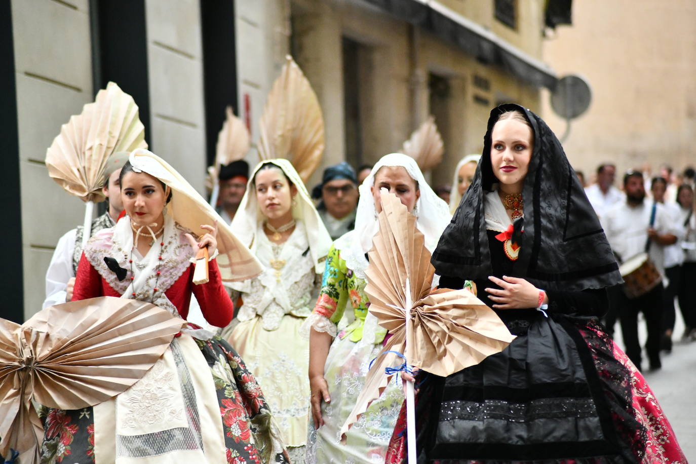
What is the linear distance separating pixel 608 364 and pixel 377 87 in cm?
2183

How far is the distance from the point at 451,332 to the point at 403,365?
246 millimetres

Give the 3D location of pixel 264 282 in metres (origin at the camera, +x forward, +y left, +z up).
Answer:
(11.96, 0.55, -0.33)

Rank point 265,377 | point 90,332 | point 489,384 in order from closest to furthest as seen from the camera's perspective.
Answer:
point 489,384, point 90,332, point 265,377

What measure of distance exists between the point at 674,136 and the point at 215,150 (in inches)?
1557

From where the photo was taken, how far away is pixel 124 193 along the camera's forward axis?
26.8 ft

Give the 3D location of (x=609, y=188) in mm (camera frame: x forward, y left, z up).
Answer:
(24812, -3562, 591)

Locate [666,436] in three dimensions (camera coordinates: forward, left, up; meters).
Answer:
(6.90, -1.21, -0.78)

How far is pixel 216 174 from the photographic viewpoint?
16328mm

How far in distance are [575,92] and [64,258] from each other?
17951mm

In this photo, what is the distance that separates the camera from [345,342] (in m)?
9.28

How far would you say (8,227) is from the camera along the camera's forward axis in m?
12.9

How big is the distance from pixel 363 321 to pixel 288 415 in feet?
6.64

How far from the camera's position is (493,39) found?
33.1 m

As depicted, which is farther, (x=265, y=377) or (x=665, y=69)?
(x=665, y=69)

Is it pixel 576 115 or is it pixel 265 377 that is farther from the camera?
pixel 576 115

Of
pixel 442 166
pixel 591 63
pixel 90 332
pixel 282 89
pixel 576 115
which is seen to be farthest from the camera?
pixel 591 63

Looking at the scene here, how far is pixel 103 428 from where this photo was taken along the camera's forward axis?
7.48m

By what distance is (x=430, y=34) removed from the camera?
3055cm

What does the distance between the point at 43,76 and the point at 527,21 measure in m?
27.4

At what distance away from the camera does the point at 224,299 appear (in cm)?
828

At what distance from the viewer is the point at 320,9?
77.0 feet

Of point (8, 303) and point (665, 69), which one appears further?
point (665, 69)
